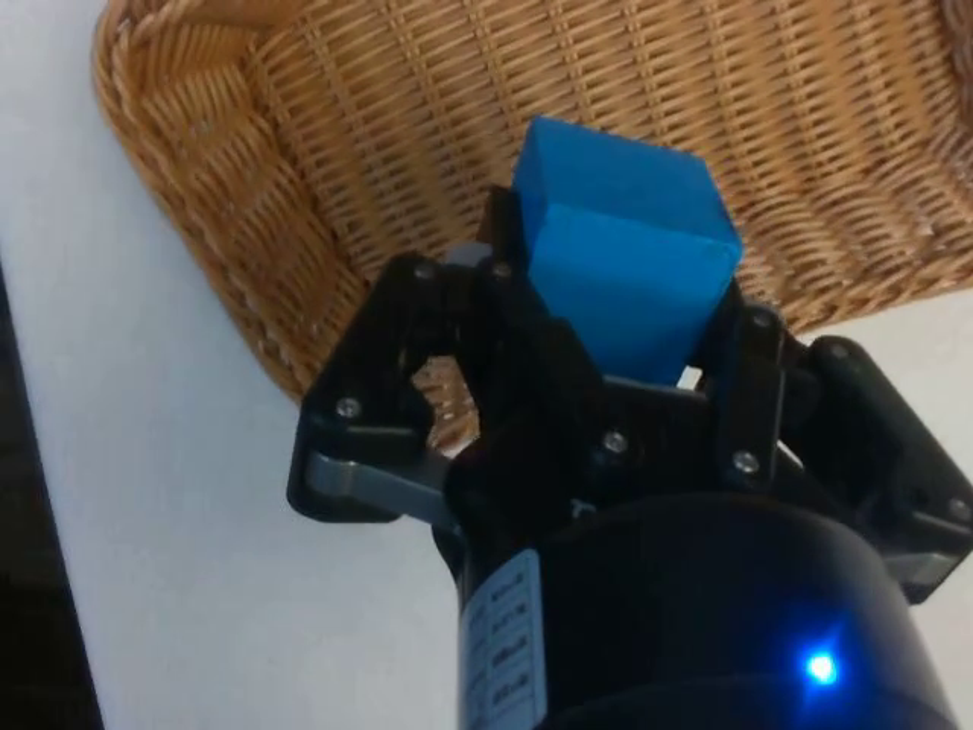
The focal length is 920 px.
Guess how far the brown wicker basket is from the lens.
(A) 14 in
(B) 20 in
A
